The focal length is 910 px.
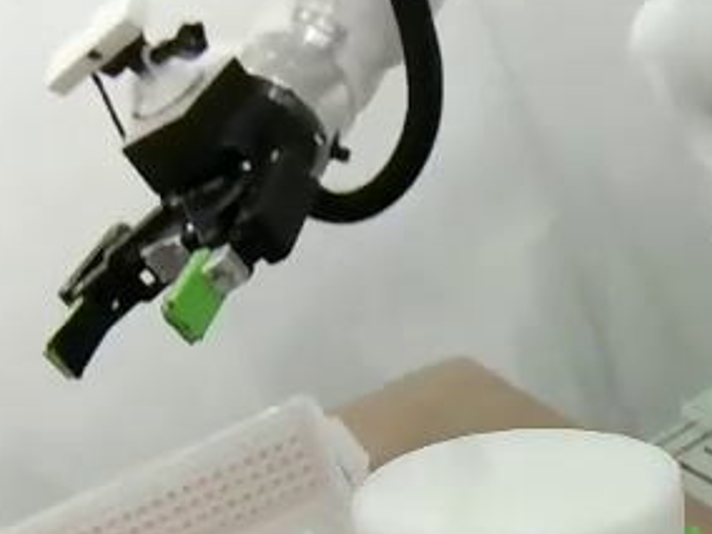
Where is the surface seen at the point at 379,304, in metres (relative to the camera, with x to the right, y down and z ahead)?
(0.038, 0.062, 1.506)

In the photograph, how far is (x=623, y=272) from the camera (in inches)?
64.77

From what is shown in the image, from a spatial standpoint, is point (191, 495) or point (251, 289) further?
point (251, 289)

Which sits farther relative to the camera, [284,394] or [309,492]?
[284,394]

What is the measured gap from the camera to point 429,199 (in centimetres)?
151.7

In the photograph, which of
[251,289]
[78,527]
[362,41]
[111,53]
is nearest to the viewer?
[111,53]

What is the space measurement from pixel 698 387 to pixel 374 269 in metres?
0.729

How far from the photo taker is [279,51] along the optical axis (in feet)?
1.664

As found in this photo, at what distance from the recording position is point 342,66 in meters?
0.514

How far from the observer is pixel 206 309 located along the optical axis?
38.7cm

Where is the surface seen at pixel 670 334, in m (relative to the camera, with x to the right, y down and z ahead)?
(0.608, 0.128, 1.690)

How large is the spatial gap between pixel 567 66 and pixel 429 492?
1.512m

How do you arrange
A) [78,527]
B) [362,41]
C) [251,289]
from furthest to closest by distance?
[251,289] → [78,527] → [362,41]

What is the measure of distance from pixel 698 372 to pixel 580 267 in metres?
0.357

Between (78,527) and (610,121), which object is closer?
(78,527)

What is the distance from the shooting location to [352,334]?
4.903ft

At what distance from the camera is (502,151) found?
5.074ft

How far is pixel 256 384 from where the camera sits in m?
1.442

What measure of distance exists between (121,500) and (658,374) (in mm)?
1330

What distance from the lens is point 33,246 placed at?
4.260 feet

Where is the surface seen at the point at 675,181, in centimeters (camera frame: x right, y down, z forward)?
(59.4, -16.7, 163.1)

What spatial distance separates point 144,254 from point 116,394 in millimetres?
969

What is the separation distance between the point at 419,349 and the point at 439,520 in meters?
1.422
